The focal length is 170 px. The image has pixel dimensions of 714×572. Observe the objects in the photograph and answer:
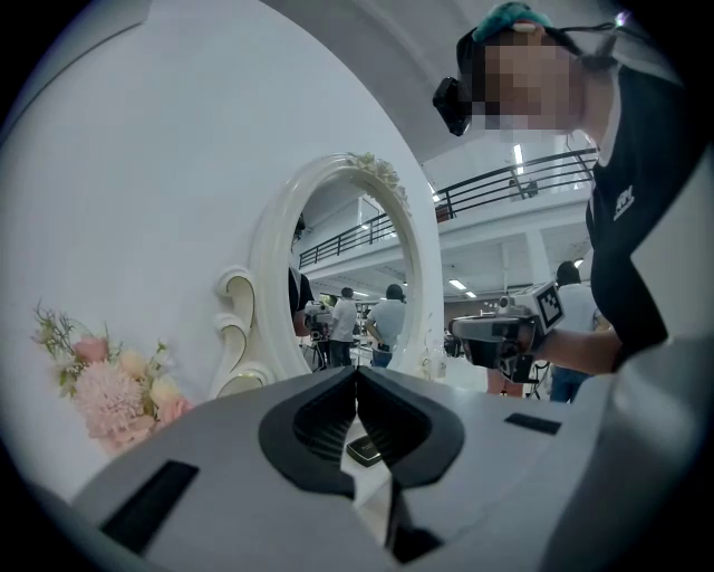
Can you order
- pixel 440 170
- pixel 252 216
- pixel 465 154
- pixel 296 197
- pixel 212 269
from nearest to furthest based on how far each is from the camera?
pixel 212 269, pixel 252 216, pixel 296 197, pixel 465 154, pixel 440 170

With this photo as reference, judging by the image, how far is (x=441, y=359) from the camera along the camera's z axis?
47.5cm

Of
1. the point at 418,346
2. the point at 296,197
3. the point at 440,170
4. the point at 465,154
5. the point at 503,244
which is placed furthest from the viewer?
the point at 440,170

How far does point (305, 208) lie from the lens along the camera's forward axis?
1.000 ft

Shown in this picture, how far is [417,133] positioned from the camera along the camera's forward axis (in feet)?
9.663

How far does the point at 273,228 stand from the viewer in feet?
0.746

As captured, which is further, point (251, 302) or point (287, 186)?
point (287, 186)

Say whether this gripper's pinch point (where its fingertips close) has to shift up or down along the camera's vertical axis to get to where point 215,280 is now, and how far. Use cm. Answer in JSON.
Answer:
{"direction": "up", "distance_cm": 5.9}

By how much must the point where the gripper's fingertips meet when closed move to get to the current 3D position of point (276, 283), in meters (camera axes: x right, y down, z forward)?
(-0.116, -0.057, 0.113)

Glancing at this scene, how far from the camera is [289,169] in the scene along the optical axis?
0.261m

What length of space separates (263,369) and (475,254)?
3980mm

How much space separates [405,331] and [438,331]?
0.543ft

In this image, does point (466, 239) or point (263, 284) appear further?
point (466, 239)

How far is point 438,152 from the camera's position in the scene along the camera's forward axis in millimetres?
3058

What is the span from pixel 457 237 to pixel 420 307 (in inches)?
104.43

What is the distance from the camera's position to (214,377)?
6.56 inches

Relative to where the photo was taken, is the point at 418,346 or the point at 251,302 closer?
the point at 251,302

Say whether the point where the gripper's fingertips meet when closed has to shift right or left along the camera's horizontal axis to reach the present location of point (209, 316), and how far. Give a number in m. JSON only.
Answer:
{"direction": "left", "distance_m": 0.191}

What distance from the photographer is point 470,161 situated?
3091 mm

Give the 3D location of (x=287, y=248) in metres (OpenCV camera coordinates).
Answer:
(-0.099, -0.055, 0.239)

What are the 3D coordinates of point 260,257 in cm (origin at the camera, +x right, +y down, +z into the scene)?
(-12.7, -3.8, 21.2)

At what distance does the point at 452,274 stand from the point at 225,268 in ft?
16.031

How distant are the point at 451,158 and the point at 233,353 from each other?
5219mm

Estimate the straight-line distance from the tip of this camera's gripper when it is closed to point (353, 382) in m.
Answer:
0.016

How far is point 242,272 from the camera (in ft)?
0.635

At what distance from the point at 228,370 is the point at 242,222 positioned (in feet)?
0.673

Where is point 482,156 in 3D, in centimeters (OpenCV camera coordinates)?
(306.5, -306.5, 285.7)
